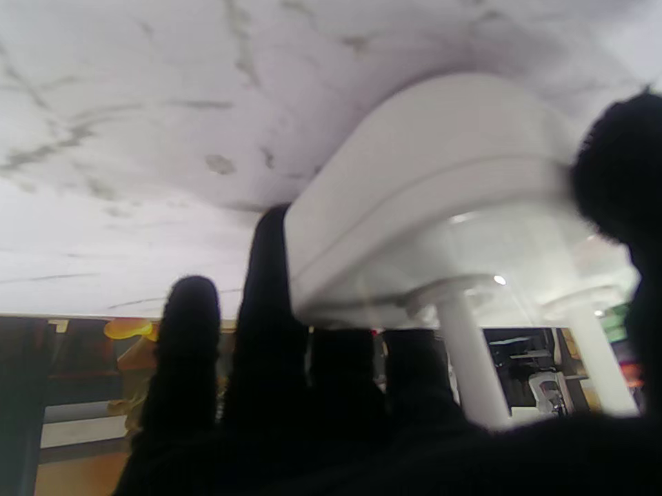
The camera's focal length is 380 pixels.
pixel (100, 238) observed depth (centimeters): 16
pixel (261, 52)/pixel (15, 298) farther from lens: pixel (15, 298)
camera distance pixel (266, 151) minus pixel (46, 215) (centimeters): -3
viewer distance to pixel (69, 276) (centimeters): 20
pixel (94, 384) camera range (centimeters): 49
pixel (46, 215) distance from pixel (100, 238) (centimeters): 2
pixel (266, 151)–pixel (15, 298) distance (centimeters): 22
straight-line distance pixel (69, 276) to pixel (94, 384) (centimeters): 36
